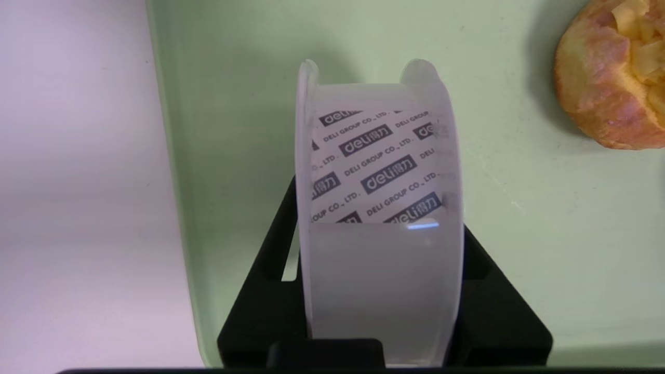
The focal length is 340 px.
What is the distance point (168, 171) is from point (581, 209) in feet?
0.724

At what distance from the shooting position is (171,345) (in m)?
0.189

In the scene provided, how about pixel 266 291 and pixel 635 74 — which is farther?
pixel 635 74

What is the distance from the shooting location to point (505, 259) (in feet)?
0.600

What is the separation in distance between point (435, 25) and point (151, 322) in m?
0.218

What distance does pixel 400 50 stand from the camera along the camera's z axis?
0.165m

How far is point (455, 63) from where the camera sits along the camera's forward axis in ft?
0.547

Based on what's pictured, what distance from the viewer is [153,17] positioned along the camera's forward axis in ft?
0.531

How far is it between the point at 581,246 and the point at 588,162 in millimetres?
46

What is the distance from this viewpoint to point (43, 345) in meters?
0.187

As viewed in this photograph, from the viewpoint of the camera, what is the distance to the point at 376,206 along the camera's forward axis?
0.248ft

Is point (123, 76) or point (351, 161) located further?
point (123, 76)

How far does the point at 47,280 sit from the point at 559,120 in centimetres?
28.7

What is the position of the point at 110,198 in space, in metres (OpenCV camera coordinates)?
(-0.117, 0.005, 0.175)

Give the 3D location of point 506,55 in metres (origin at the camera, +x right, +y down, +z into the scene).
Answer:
(0.087, -0.067, 0.166)

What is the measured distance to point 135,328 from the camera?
187mm

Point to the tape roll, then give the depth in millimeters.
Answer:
(382, 218), 75 millimeters

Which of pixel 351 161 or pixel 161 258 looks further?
pixel 161 258
